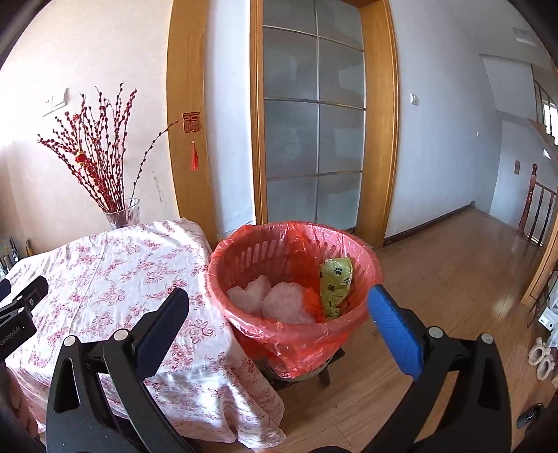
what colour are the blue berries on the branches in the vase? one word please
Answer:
red
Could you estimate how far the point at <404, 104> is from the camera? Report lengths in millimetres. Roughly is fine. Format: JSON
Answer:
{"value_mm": 1153}
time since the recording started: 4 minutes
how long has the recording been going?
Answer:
it has been going for 4 minutes.
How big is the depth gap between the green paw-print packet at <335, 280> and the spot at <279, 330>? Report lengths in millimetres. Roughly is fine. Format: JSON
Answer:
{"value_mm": 195}
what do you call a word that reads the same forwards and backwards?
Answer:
a palindrome
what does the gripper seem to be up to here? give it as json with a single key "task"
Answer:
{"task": "picking items out of or putting them into a basin"}
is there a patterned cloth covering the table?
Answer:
yes, there is
